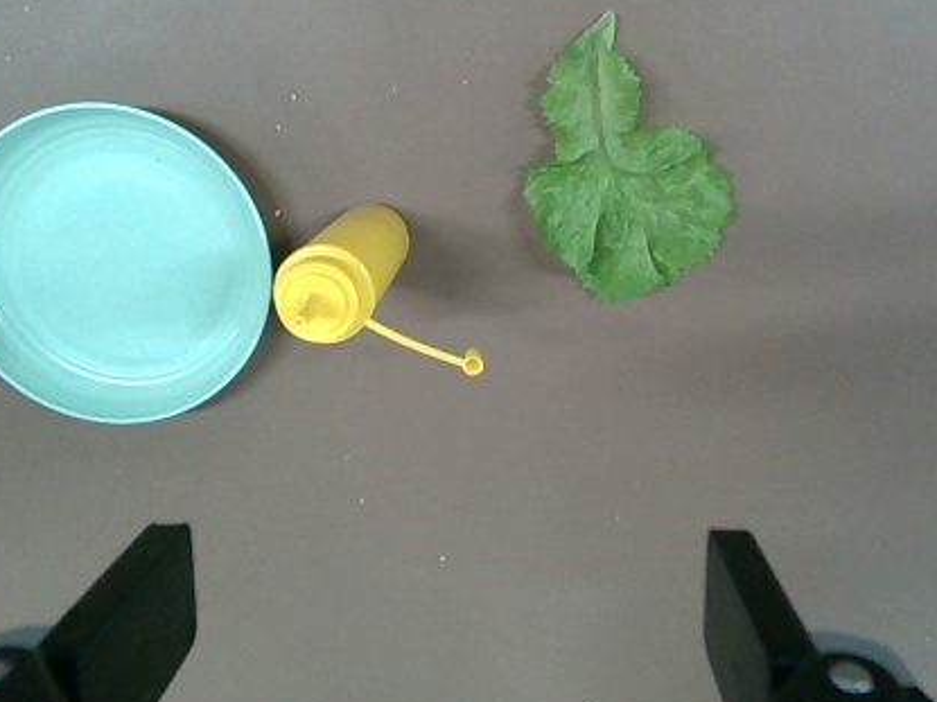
Want the green lettuce leaf farther from the image centre? Push it from which side, left or right?
Left
A person stands in front of the camera, facing it. Which of their hands, right or left, is farther from the green lettuce leaf?
Right
